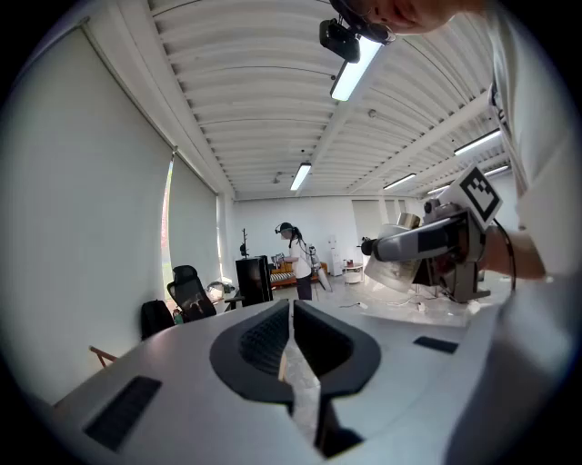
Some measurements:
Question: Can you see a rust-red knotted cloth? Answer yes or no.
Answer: No

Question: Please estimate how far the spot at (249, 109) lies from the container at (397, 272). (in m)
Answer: 2.20 m

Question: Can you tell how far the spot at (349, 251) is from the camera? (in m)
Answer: 4.63 m

